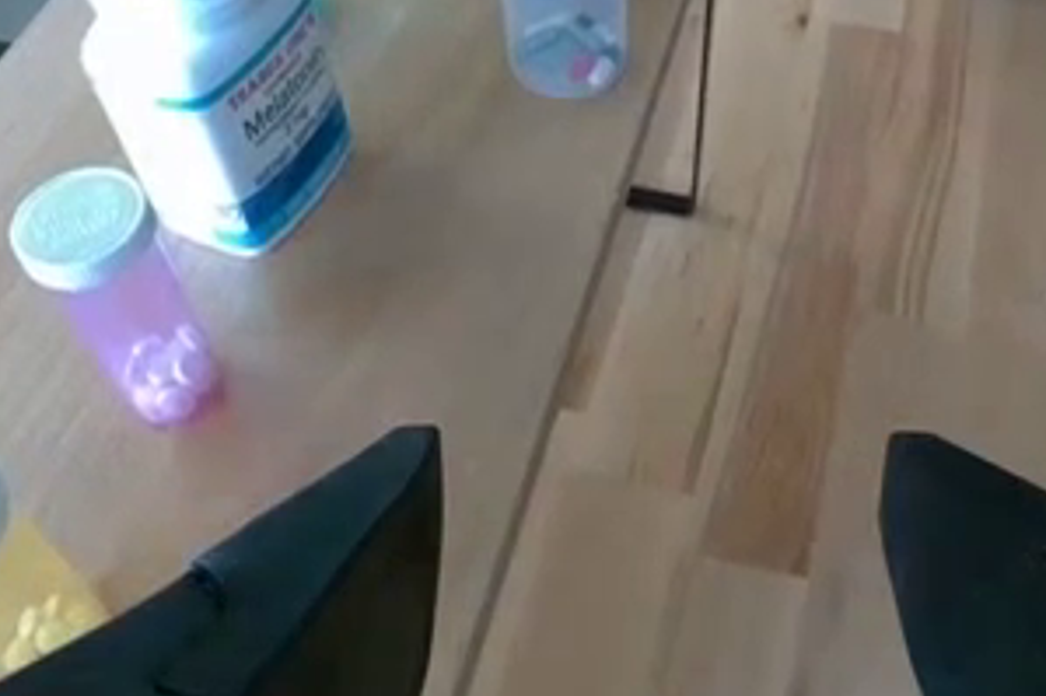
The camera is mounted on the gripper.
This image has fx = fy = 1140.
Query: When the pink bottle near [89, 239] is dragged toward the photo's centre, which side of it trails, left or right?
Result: left
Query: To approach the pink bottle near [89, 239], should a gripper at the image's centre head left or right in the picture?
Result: left
